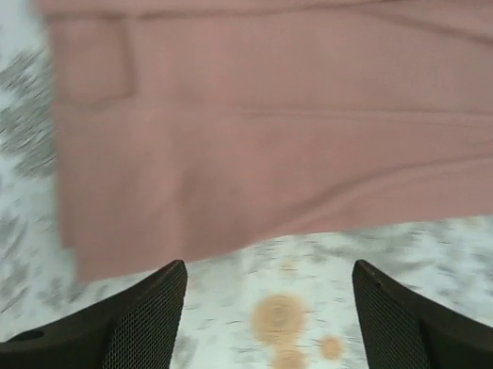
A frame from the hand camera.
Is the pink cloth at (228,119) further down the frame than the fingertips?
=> No.
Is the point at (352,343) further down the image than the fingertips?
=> Yes.
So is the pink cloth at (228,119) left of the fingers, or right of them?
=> Left.
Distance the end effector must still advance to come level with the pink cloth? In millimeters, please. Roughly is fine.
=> 141 millimeters.
